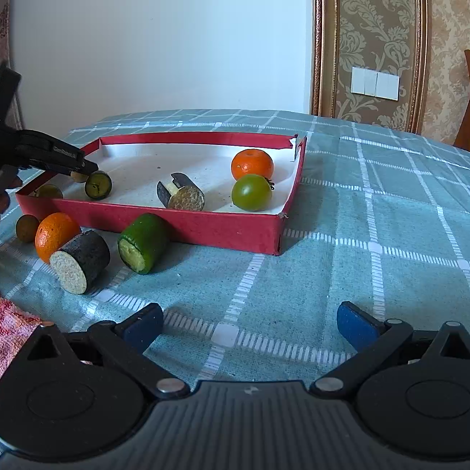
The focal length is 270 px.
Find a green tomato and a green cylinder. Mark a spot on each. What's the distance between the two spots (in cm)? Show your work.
Green tomato: at (251, 192), depth ≈ 22.4 cm
Green cylinder: at (143, 248), depth ≈ 16.8 cm
Offset across the image ≈ 8.4 cm
Depth offset = 22.4 - 16.8 = 5.6 cm
Straight-line distance = sqrt(offset across the image^2 + depth offset^2) = sqrt(8.4^2 + 5.6^2) = 10.1 cm
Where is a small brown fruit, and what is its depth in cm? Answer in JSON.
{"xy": [26, 227], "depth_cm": 20.0}
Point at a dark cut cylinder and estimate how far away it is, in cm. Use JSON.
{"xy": [180, 193], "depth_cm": 21.1}
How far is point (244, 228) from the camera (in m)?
0.182
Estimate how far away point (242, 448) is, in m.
0.038
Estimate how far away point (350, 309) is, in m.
0.120
